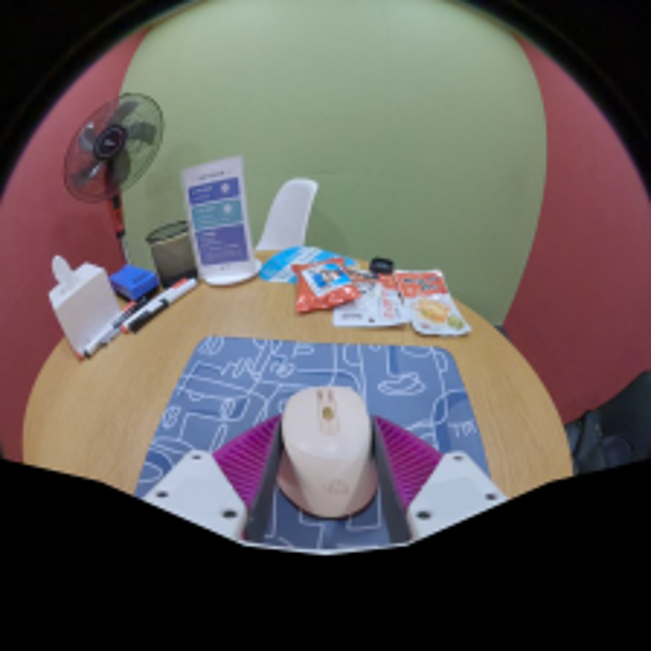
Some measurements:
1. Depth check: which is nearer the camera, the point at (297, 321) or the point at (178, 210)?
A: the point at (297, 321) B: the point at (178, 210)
A: the point at (297, 321)
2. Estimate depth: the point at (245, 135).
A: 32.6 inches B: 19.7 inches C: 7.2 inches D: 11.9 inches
A: 32.6 inches
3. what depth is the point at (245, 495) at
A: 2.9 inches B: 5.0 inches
A: 2.9 inches
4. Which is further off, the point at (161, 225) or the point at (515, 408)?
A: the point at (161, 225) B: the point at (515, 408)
A: the point at (161, 225)
